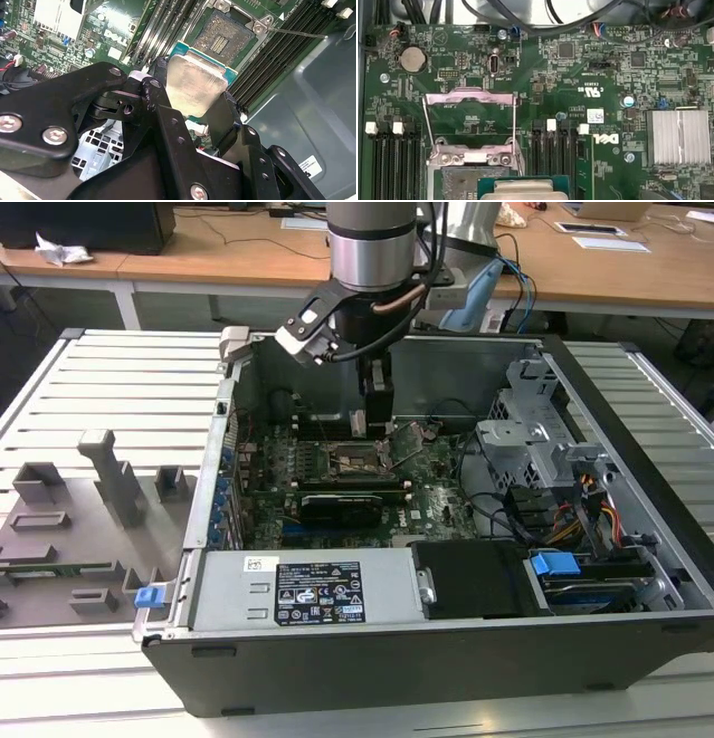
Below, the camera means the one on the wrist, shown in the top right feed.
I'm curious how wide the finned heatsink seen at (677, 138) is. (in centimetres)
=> Roughly 4.5 cm
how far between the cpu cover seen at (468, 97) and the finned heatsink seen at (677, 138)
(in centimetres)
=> Roughly 16.0 cm
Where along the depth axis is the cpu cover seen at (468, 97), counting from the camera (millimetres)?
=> Roughly 220 mm
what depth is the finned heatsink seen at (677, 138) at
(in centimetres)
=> Roughly 24.7 cm
